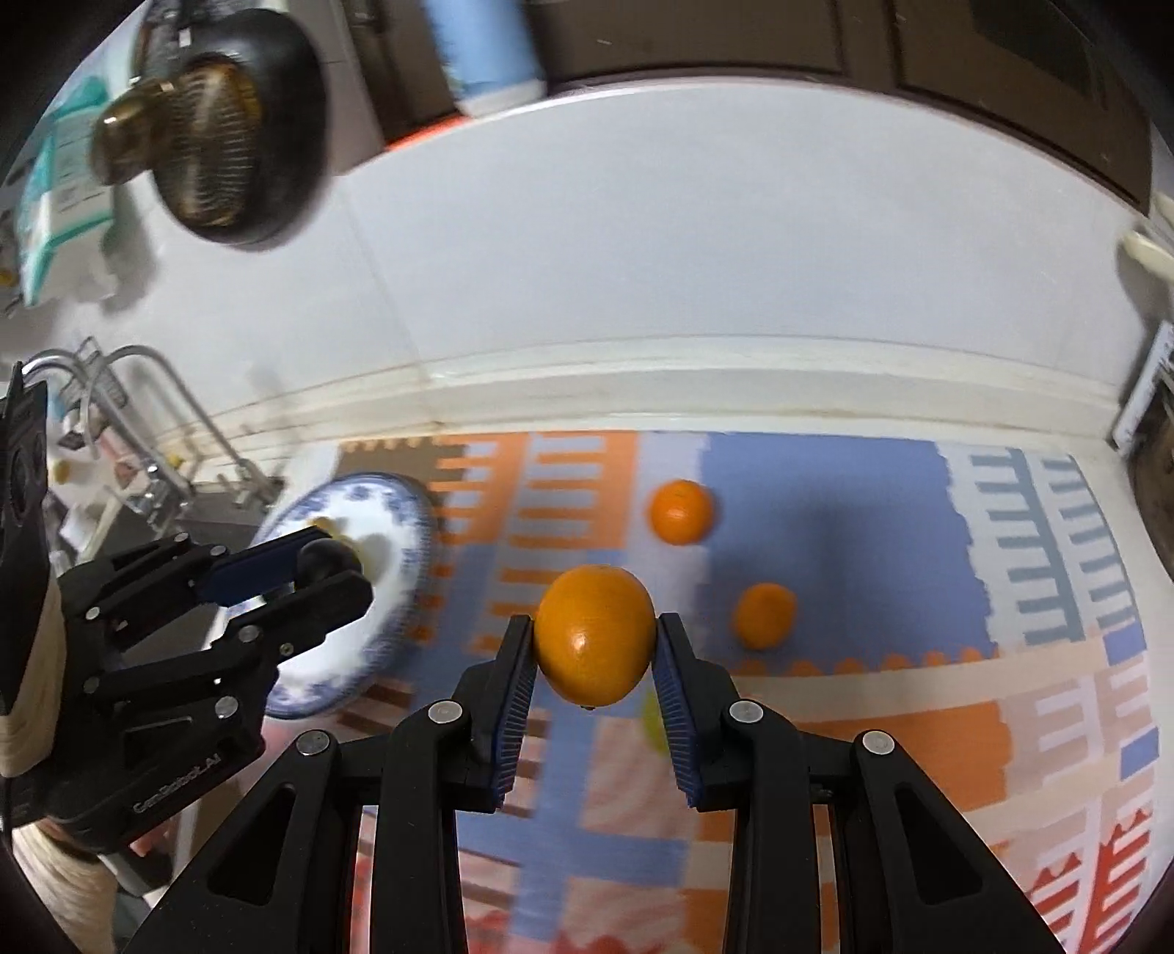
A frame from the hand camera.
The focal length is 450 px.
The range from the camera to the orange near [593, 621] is 10.6 centimetres.
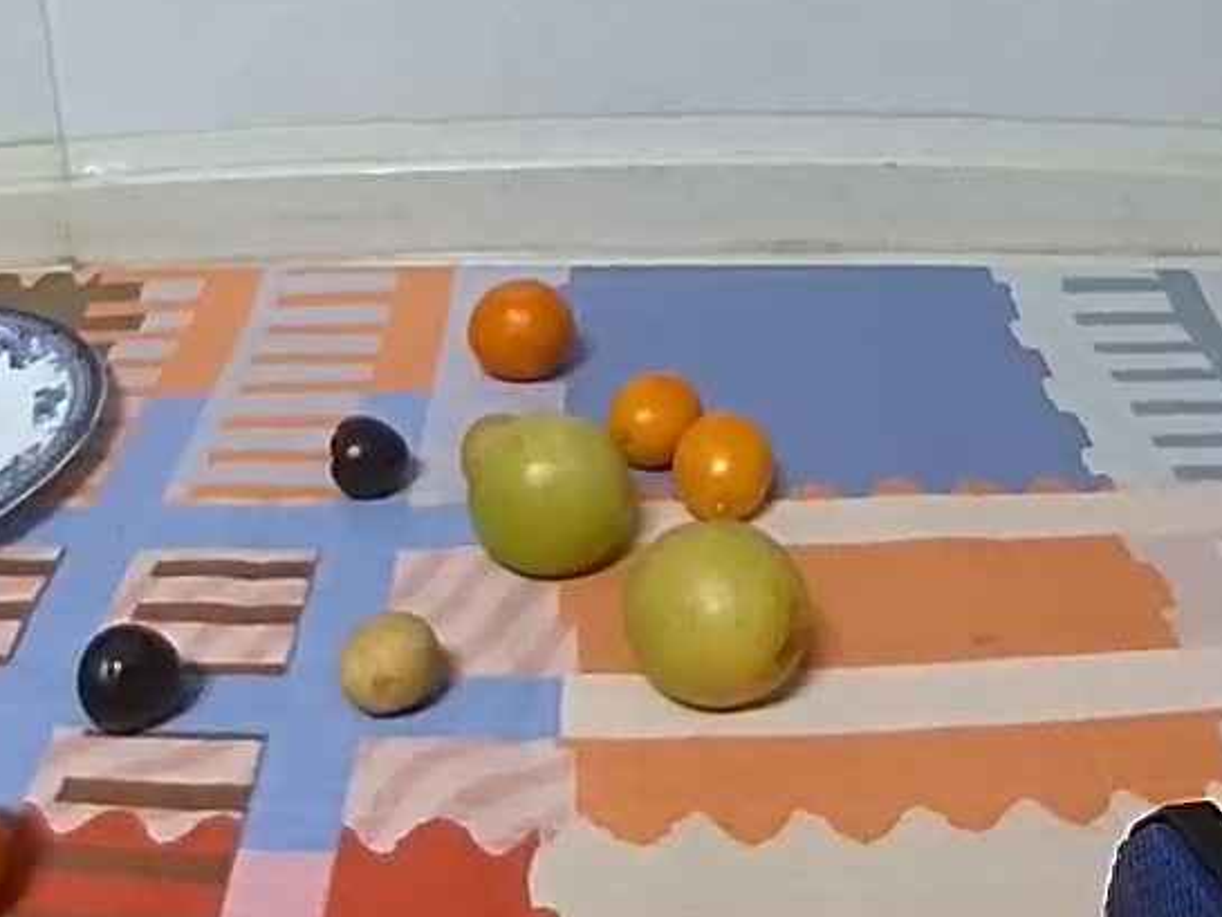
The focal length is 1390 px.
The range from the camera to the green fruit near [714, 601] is 34.8 centimetres.
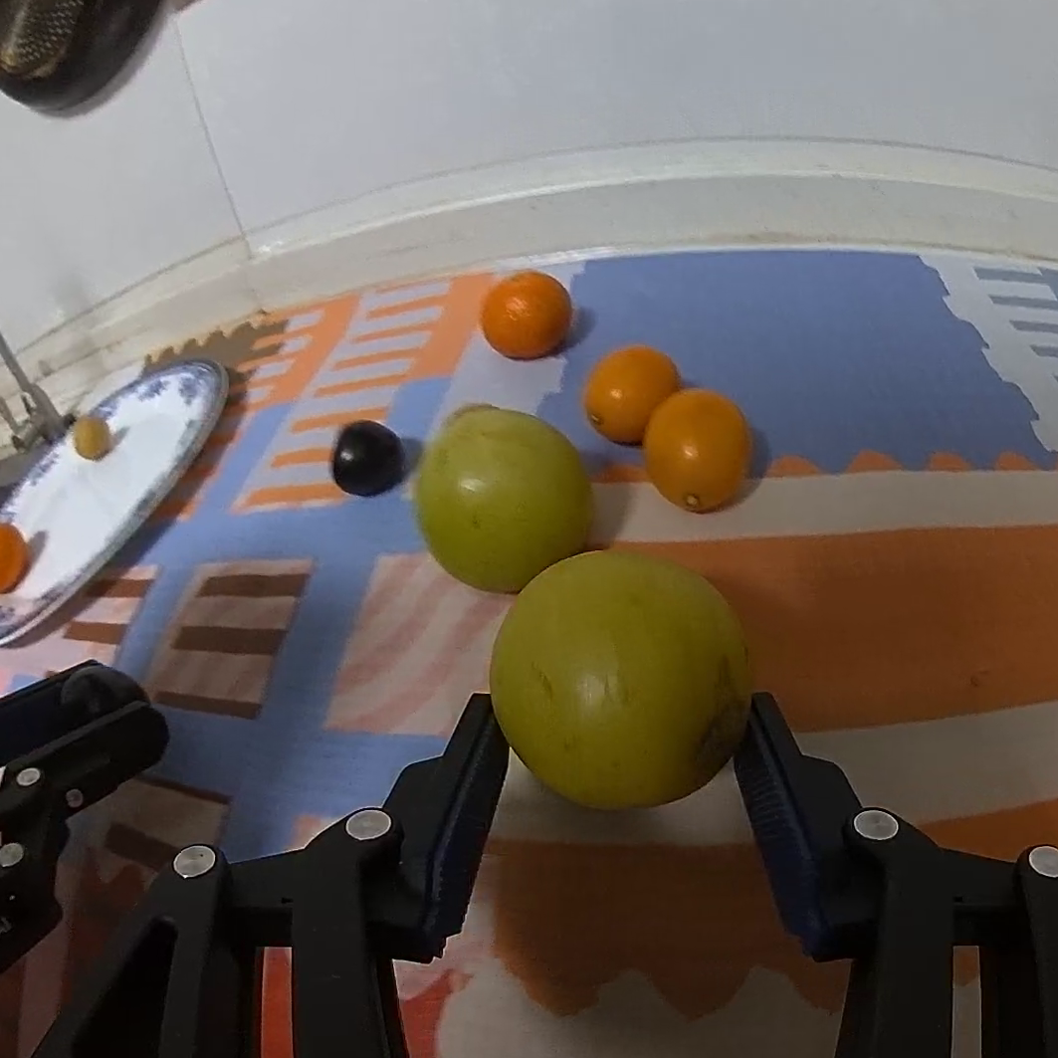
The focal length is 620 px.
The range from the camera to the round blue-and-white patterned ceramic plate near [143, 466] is 25.0 centimetres.
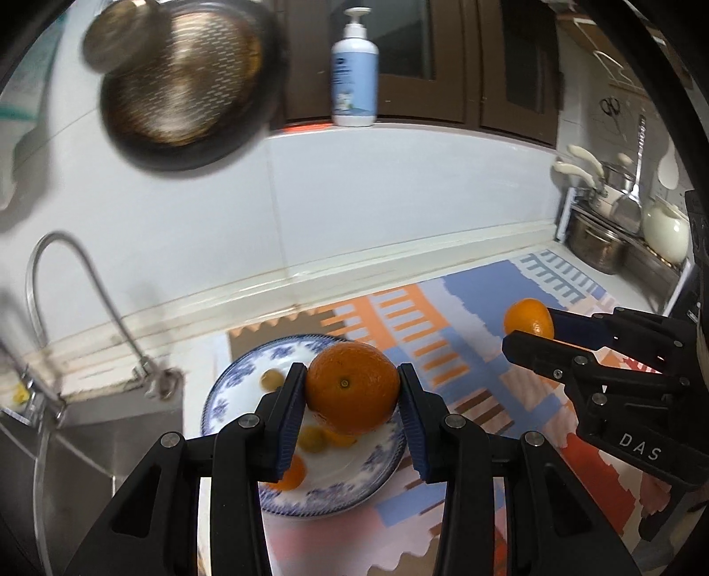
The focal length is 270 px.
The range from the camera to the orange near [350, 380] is 10.0 centimetres.
